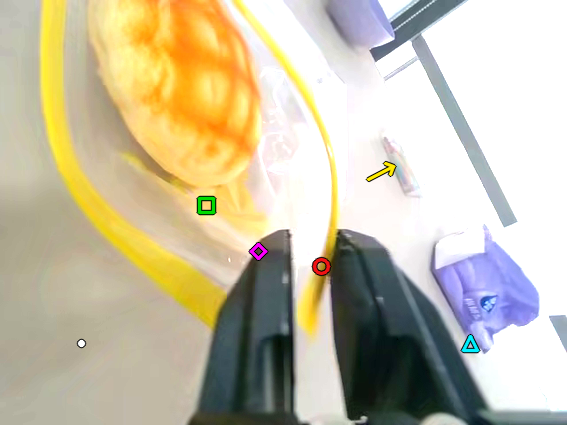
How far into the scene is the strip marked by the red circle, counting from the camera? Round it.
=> ~10 centimeters
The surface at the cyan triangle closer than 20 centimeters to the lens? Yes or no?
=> no
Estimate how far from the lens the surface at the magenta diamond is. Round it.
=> ~8 centimeters
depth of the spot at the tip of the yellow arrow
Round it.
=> ~44 centimeters
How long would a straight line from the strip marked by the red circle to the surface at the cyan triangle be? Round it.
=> ~38 centimeters
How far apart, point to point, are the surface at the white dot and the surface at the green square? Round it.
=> ~7 centimeters
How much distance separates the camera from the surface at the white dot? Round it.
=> ~10 centimeters
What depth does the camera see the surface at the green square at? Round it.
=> ~15 centimeters
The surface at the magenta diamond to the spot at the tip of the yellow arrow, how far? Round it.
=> ~40 centimeters
